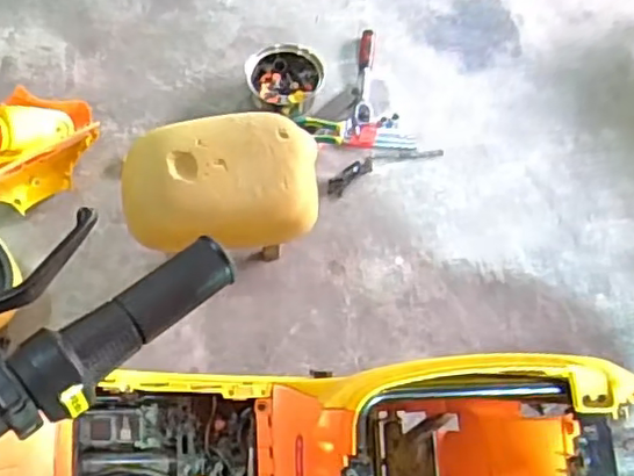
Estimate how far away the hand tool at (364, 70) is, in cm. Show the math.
Edges: (364, 30), (362, 123)
Physical size parallel to the image plane ≈ 20.9 cm
Size in pixels = √((364 − 362)² + (123 − 30)²) = 93 px
Focal length ≈ 720 px
Depth = focal length × physical size / size in pixels = 720 × 20.9 / 93 = 161.8 cm
